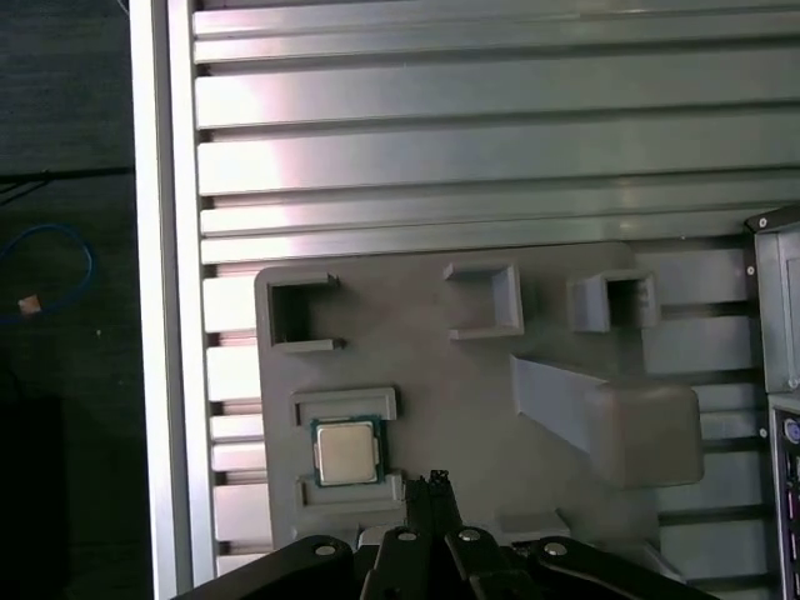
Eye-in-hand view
[INFO] the cpu at [346, 451] distance to camera: 0.264 meters
[INFO] width of the cpu at [346, 451] in scene: 0.037 meters
